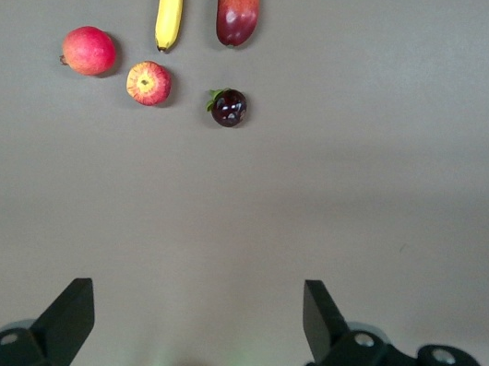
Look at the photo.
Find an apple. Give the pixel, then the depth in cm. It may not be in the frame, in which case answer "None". (149, 82), 55 centimetres
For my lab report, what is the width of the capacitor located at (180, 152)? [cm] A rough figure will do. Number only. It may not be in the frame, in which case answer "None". None
